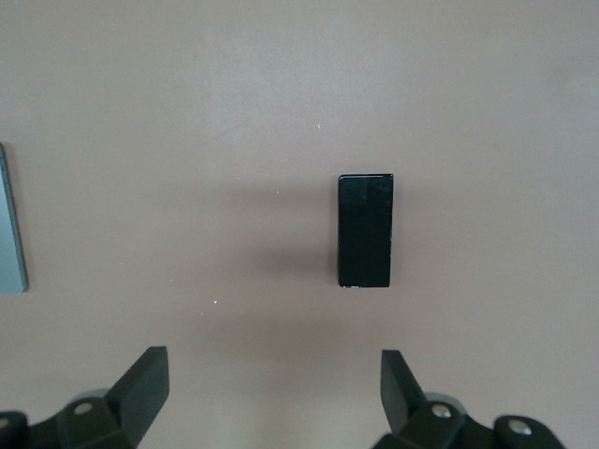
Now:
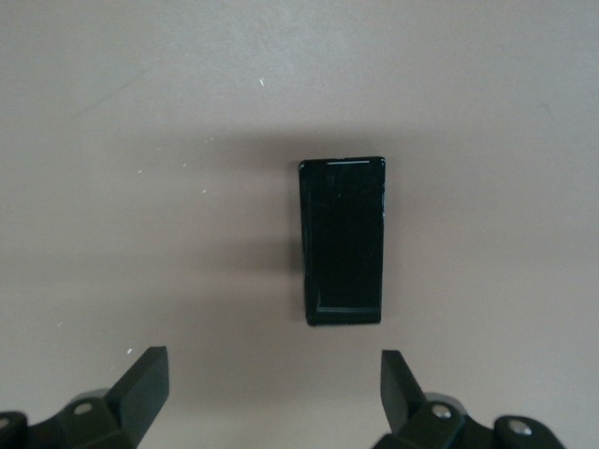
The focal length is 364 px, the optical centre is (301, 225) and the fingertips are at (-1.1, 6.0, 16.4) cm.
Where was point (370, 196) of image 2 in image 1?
[383, 199]
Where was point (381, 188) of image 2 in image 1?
[391, 194]
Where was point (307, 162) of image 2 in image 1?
[343, 176]
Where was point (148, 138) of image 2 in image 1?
[246, 158]
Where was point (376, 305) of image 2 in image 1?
[387, 274]
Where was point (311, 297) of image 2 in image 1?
[341, 268]
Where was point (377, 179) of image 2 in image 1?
[388, 187]
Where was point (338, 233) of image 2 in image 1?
[362, 223]
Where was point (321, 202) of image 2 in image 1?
[350, 202]
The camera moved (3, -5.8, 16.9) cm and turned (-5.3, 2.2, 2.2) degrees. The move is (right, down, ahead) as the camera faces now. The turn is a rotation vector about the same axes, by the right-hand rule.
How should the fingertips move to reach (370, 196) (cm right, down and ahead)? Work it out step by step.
Match in image 1: (383, 199)
Lens distortion: small
With the camera's turn undone = (383, 199) rotated by (5.3, -2.2, -2.2) degrees = (368, 162)
Parallax in y = 162 - 196 = -34 px
Pixels from centre = 162 - 225 = -63 px
Depth = (focal length × move down - pixels from centre × move ahead) / parallax = (364 × (-5.8) - (-63) × 16.9) / (-34) = (-2111.2 - (-1064.7)) / (-34) = -1046.5 / (-34) = 30.8 cm
Right of the camera = (x - centre x) × depth / focal length = (370 - 301) × 30.8 / 364 = 5.8 cm
Down from the camera = (y - centre y) × depth / focal length = (196 - 225) × 30.8 / 364 = -2.5 cm
Offset = (right, down, depth) - fingertips = (5.8, -2.5, 30.8) - (-1.1, 6.0, 16.4) = (6.9, -8.5, 14.4) cm
Is that point where the fingertips would close? no
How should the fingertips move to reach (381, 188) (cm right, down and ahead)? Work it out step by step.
Match in image 1: (391, 194)
Lens distortion: small
With the camera's turn undone = (391, 194) rotated by (5.3, -2.2, -2.2) degrees = (375, 157)
Parallax in y = 157 - 188 = -31 px
Pixels from centre = 157 - 225 = -68 px
Depth = (focal length × move down - pixels from centre × move ahead) / parallax = (364 × (-5.8) - (-68) × 16.9) / (-31) = (-2111.2 - (-1149.2)) / (-31) = -962 / (-31) = 31.0 cm
Right of the camera = (x - centre x) × depth / focal length = (381 - 301) × 31.0 / 364 = 6.8 cm
Down from the camera = (y - centre y) × depth / focal length = (188 - 225) × 31.0 / 364 = -3.2 cm
Offset = (right, down, depth) - fingertips = (6.8, -3.2, 31.0) - (-1.1, 6.0, 16.4) = (7.9, -9.2, 14.6) cm
Is that point where the fingertips would close? no
